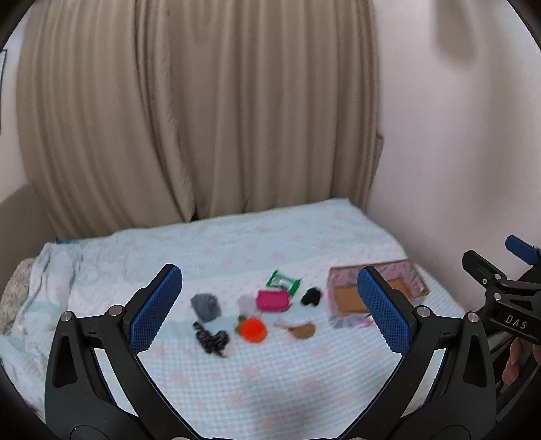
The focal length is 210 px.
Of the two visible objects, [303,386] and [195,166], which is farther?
[195,166]

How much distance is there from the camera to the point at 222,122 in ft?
2.783

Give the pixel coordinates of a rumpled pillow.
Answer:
[17,291]

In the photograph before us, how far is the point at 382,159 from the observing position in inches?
41.04

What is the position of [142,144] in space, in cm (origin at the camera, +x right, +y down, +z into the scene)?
(-57.5, -28.6, 78.4)

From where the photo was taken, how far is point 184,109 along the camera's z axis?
0.851m

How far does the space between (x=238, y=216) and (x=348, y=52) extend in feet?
3.487

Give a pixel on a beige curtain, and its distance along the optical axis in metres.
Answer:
[203, 118], 0.903 metres

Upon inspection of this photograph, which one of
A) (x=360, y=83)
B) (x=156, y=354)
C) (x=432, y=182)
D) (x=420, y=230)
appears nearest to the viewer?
(x=156, y=354)

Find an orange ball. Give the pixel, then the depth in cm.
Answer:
(253,330), 49.9 cm

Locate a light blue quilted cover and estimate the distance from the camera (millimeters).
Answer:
(271, 379), 401 millimeters

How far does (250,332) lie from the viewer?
496mm

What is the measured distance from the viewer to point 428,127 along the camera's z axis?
0.691 m

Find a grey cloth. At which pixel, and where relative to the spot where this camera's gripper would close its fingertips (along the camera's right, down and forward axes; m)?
(205, 306), offset (-0.185, 0.246, 0.402)

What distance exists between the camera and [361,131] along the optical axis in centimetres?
107.6

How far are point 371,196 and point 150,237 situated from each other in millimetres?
1252

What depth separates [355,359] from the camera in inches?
16.79

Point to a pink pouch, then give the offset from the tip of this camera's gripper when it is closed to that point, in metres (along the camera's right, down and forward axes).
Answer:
(273, 300), offset (0.008, 0.247, 0.467)

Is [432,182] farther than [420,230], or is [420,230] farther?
[420,230]

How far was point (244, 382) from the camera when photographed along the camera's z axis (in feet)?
1.285

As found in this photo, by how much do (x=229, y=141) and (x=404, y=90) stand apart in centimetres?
90.6

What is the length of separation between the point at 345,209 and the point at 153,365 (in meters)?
1.086

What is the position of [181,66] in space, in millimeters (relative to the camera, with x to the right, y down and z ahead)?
(-414, -657, 743)
